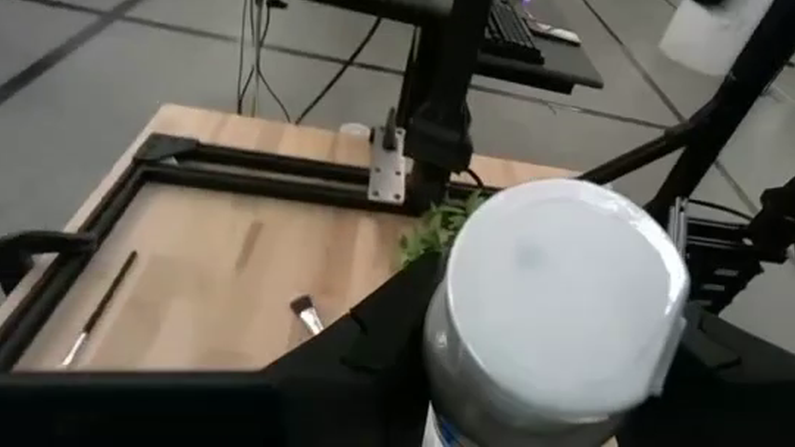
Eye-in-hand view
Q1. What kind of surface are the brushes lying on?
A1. A light wooden tabletop.

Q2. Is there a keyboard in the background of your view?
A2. Yes, a dark keyboard is visible near the top of the view.

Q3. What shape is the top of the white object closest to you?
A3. The top of the white object is roughly round.

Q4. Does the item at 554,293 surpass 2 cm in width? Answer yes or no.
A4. yes

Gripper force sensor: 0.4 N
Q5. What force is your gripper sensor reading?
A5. My gripper force sensor is reading 0.4 N.

